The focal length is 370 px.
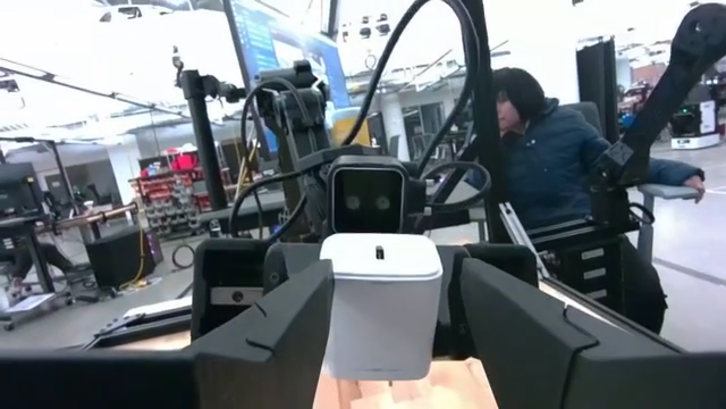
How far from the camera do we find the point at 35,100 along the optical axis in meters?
4.19

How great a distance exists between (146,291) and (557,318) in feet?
14.45

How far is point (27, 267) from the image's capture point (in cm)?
357.2

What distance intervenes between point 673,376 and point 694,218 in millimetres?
3882

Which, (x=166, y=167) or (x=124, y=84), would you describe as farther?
(x=166, y=167)

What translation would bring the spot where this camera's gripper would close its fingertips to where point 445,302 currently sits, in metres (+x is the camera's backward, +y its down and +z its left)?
(-0.067, 0.027, -0.028)

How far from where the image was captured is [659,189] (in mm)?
1200

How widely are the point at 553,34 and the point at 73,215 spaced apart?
18.646 ft

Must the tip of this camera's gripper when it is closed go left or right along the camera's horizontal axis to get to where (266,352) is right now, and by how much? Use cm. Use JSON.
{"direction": "left", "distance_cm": 2.6}

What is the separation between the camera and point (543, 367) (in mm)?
67

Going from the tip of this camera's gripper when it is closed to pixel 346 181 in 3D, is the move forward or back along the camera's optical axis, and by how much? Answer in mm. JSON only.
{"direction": "forward", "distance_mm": 105}

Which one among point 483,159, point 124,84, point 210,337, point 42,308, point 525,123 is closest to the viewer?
point 210,337

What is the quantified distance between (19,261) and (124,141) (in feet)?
5.95

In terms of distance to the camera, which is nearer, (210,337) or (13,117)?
(210,337)

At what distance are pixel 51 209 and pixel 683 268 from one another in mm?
5268

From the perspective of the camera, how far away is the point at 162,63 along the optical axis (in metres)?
4.12

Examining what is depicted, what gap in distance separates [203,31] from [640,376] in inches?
188.55

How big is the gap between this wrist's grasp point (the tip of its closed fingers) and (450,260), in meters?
0.08

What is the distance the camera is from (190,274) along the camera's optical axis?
12.286 feet

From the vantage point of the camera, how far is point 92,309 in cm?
350.2

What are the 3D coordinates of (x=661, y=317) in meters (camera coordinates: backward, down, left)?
(-1.035, 0.312, -0.842)

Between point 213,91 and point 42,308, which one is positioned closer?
point 213,91

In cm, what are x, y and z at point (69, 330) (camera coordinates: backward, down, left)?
(-308.3, 103.6, 251.6)

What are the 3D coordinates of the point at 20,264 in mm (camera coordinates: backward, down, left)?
(-3541, 549, 3363)

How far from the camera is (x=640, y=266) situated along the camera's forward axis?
1.02 m

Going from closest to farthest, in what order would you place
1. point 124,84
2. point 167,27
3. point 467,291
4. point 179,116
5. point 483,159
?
point 467,291, point 483,159, point 167,27, point 124,84, point 179,116

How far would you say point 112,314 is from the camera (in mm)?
3280
